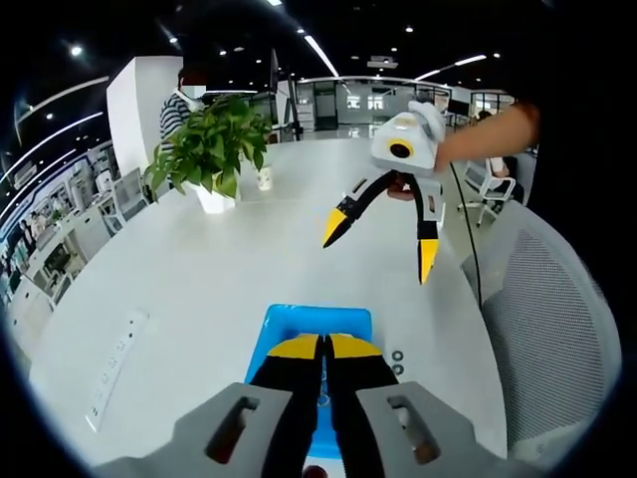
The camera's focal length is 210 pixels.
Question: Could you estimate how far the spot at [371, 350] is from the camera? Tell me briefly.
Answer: 0.087 metres or so.

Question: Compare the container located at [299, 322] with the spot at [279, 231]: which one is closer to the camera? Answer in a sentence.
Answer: It looks like the container located at [299, 322] is nearer.

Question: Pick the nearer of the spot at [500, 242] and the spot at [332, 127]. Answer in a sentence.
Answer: The closer one is the spot at [500, 242].

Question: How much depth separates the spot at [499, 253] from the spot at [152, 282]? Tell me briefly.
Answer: Approximately 0.083 metres.

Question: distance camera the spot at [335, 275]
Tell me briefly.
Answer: Approximately 0.350 metres.

